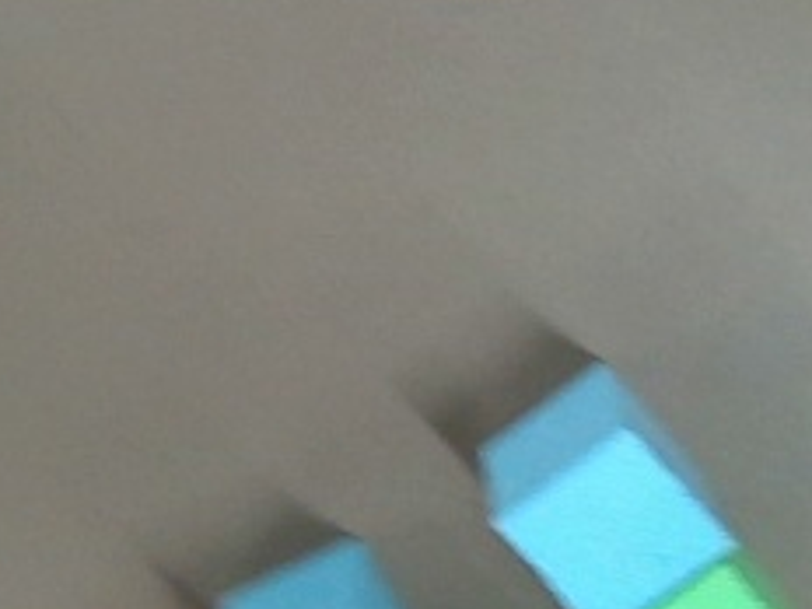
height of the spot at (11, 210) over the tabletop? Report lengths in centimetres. ~0.0 centimeters
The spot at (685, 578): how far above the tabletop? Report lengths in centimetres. ~5.7 centimeters
